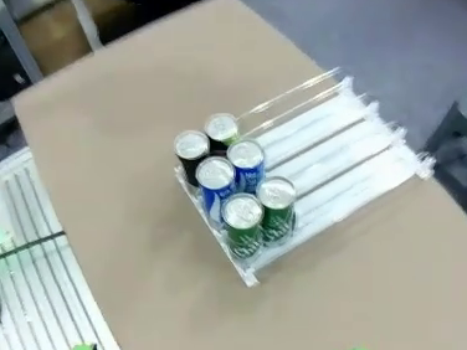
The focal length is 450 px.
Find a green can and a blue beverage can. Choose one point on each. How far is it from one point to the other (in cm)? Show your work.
Green can: at (242, 212), depth ≈ 57.6 cm
Blue beverage can: at (247, 159), depth ≈ 61.2 cm
Difference in the image plane ≈ 7.7 cm
Depth difference = 61.2 - 57.6 = 3.6 cm
Straight-line distance = √(difference in the image plane² + depth difference²) = √(7.7² + 3.6²) = 8.5 cm
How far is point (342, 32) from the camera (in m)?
2.100
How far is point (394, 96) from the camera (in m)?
1.898
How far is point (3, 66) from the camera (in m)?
1.971
